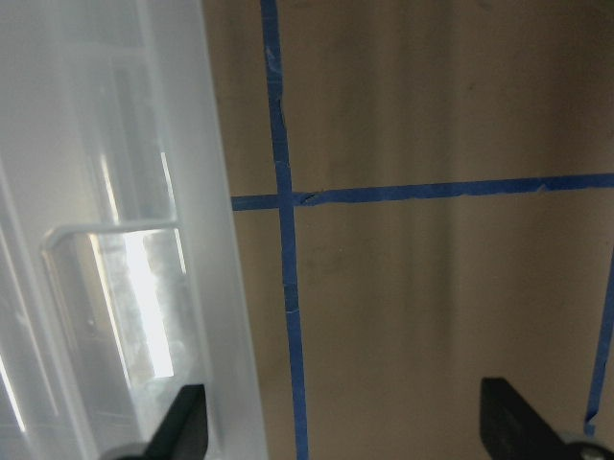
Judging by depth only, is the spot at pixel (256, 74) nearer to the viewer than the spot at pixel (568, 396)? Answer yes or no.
yes
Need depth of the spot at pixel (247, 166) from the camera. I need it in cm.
29.6
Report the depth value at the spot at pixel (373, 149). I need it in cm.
29.4
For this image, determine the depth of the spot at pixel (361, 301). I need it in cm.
32.6
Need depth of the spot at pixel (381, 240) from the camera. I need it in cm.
31.3
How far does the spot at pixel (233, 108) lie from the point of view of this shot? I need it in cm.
28.5
